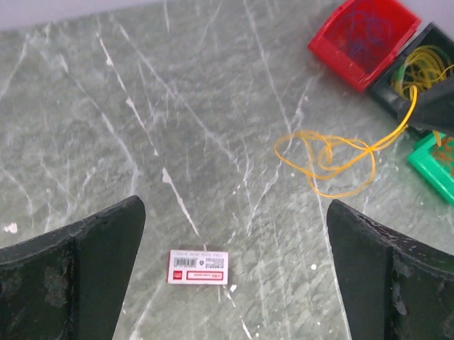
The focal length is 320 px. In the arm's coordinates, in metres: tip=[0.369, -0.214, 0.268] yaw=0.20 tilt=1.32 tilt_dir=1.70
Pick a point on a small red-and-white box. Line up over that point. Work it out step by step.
Small red-and-white box: at (197, 267)
Spot straight below the gripper: (189, 265)
Error right in the image ~ 0.009 m
Error up in the image ~ -0.002 m
Image right, in the arm's axes = (cos(yaw), sin(yaw)) = (cos(0.20), sin(0.20)) = (0.980, 0.199)
Image up, in the arm's axes = (-sin(yaw), cos(yaw)) = (-0.199, 0.980)
Move = error right * image right + error up * image up = 0.009 * (0.980, 0.199) + (-0.002) * (-0.199, 0.980) = (0.009, 0.000) m
Target = tip + move = (0.369, -0.214) + (0.009, 0.000) = (0.378, -0.214) m
Length of the move = sqrt(0.009**2 + 0.000**2) = 0.009 m
Lined up before moving (within 0.02 m)? 0.009 < 0.02, so yes
